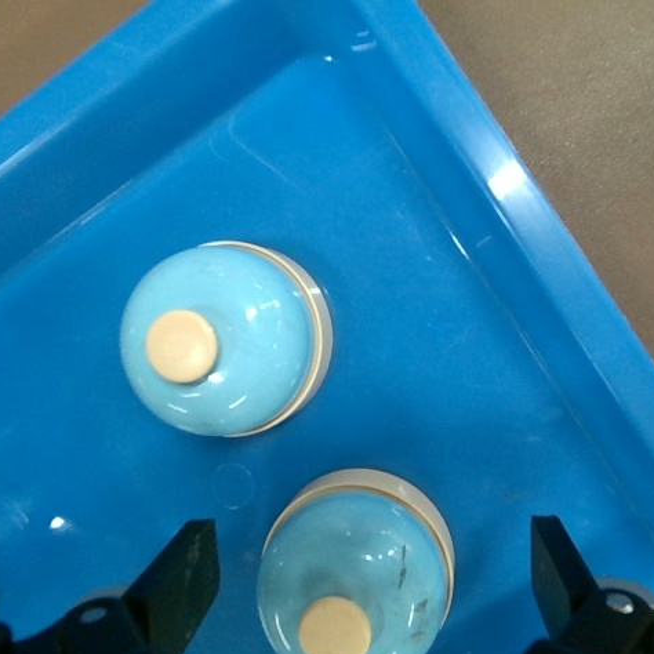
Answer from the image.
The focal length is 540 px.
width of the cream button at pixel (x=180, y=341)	1.9cm
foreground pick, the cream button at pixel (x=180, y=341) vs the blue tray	the cream button
